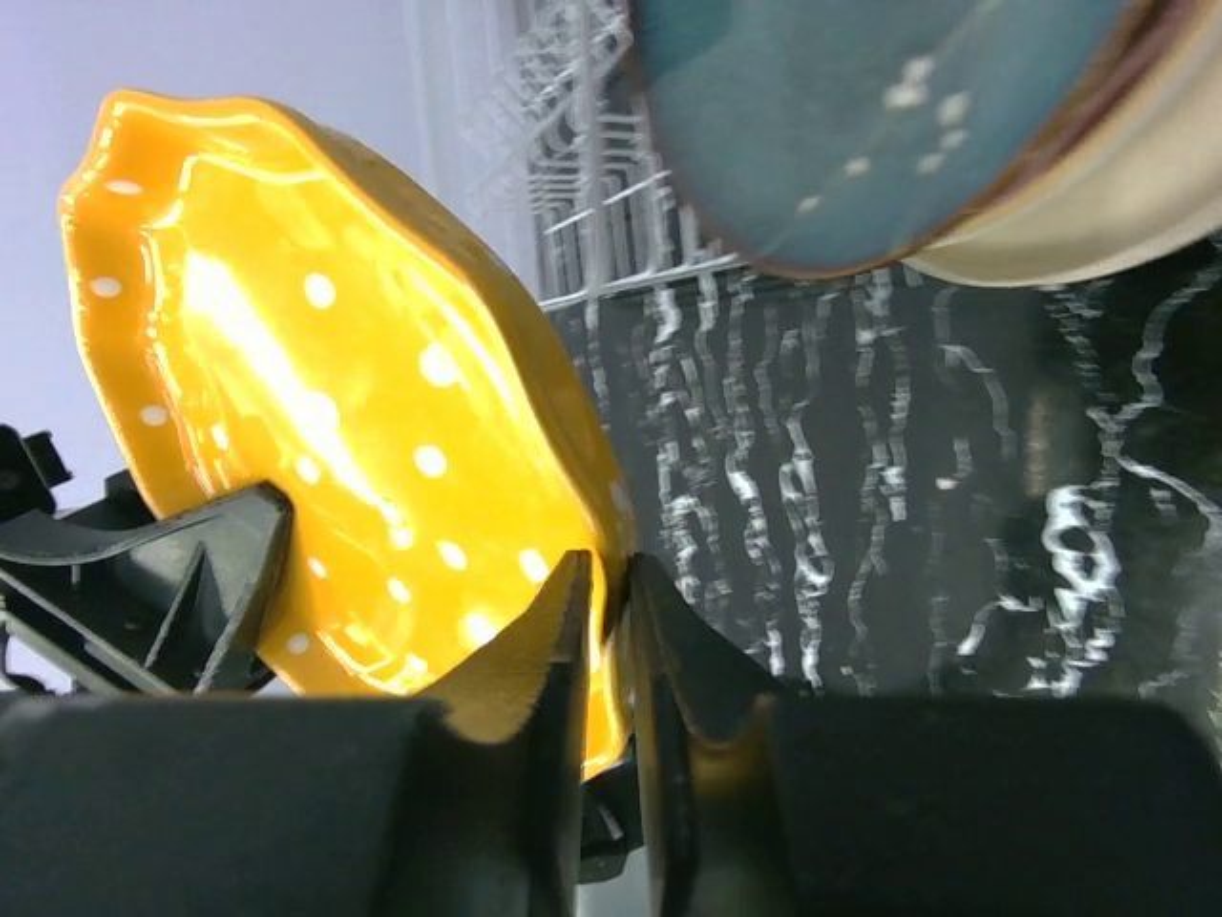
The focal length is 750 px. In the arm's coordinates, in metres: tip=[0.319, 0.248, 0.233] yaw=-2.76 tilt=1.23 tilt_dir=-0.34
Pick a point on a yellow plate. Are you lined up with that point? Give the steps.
Yellow plate: at (294, 323)
Where the gripper would land if lowered straight down: (609, 564)
Gap right in the picture ≈ -0.076 m
Gap up in the picture ≈ 0.048 m
Picture right, in the arm's axes = (cos(yaw), sin(yaw)) = (cos(-2.76), sin(-2.76)) = (-0.928, -0.372)
Picture up, in the arm's axes = (-sin(yaw), cos(yaw)) = (0.372, -0.928)
Move = gap right × picture right + gap up × picture up = -0.076 × (-0.928, -0.372) + 0.048 × (0.372, -0.928) = (0.088, -0.016) m
Goal = tip + move = (0.319, 0.248) + (0.088, -0.016) = (0.407, 0.232) m
Length of the move = √(0.088² + (-0.016)²) = 0.089 m
Lined up (within 0.02 m)? 0.089 ≥ 0.02, so no
